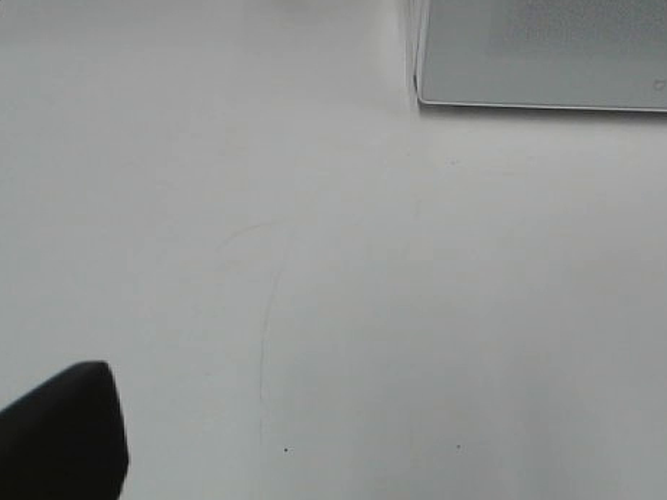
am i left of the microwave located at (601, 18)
yes
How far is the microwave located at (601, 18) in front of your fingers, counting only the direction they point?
about 40.3 cm
